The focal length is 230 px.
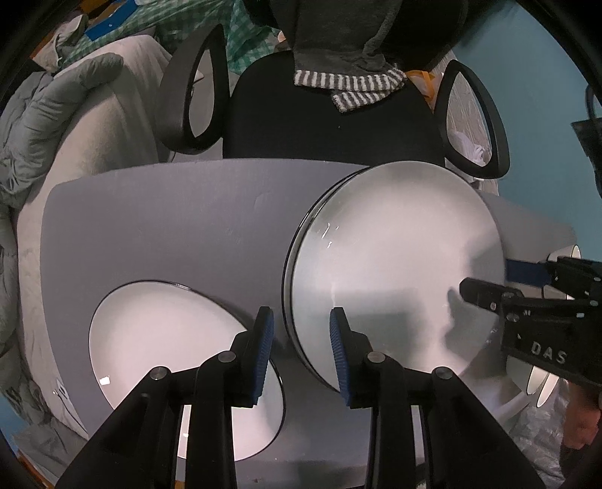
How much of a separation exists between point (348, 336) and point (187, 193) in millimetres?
153

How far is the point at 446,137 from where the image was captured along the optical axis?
405 millimetres

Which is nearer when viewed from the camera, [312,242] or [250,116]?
[312,242]

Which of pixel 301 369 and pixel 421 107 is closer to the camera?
pixel 301 369

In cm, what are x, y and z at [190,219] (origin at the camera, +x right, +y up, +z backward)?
(-8.3, 2.6, -16.3)

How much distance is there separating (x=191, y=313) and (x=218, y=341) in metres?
0.029

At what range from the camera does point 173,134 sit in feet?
0.765

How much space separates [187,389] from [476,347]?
201mm

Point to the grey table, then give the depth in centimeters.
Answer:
(180, 240), 16.2 centimeters

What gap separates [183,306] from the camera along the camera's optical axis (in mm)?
143

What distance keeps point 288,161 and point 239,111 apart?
0.310 meters

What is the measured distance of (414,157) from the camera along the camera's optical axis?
410 millimetres

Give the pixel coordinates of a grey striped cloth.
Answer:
(349, 85)

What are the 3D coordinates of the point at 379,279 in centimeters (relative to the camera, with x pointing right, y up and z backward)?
(5.5, -1.8, -15.3)

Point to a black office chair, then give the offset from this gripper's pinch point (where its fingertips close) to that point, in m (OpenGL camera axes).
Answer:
(331, 124), offset (0.063, 0.285, -0.265)

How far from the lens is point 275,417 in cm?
14.4

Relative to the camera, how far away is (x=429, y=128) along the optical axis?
0.407 m

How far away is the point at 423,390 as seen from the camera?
0.065 m

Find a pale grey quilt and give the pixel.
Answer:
(56,112)

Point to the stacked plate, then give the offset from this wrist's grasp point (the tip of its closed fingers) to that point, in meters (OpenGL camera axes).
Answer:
(395, 271), offset (0.068, 0.022, -0.023)

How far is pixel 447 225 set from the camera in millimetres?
145

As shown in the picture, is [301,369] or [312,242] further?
[301,369]
